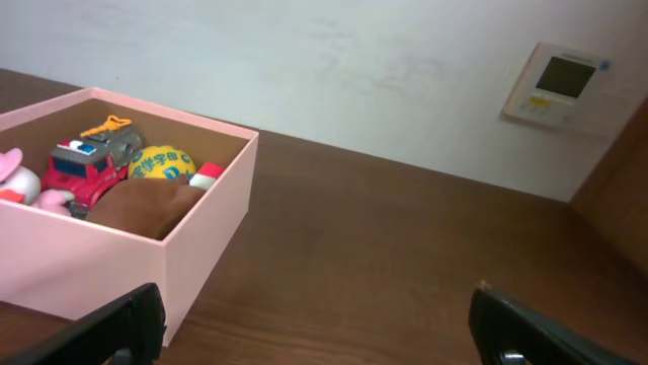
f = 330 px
can u tell if the ball is left or right of gripper

Left.

can u tell if the box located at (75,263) is left or right of gripper

Left.

can u tell if the brown plush is left or right of gripper

Left.

